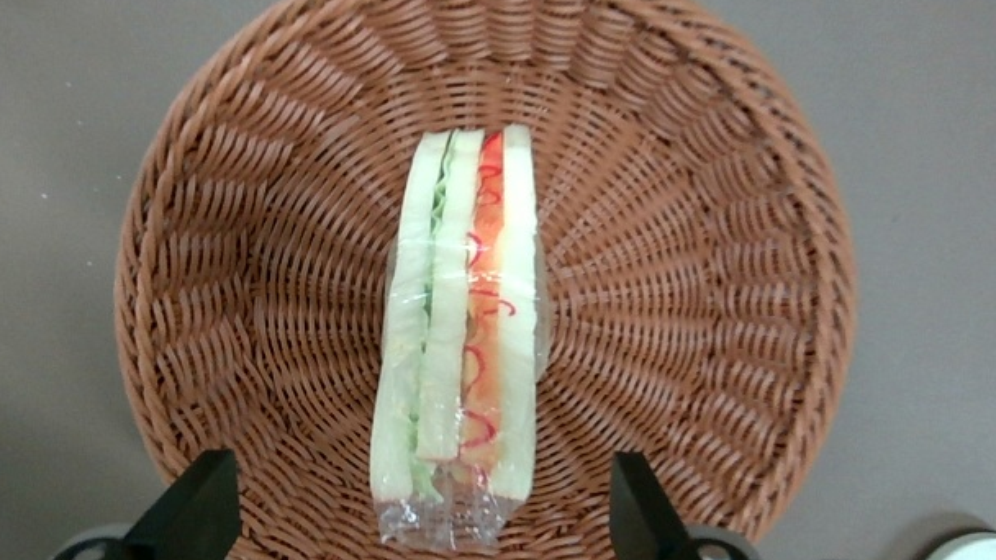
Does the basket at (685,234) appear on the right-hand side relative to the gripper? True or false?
True
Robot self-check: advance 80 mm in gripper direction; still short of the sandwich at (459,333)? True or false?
False
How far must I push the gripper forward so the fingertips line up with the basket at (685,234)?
13.4 cm
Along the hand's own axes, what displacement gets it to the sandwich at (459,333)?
Right by 0.7 cm, up by 2.1 cm, forward by 4.7 cm
